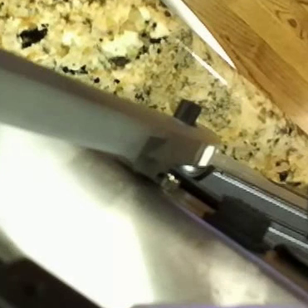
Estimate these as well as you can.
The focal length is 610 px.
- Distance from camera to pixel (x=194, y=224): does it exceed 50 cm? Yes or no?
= no
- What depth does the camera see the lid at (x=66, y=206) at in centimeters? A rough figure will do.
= 21
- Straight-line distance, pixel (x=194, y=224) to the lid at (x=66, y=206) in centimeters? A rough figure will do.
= 4
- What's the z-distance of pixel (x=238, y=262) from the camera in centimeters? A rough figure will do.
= 20
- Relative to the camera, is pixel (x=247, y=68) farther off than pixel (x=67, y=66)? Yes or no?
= yes
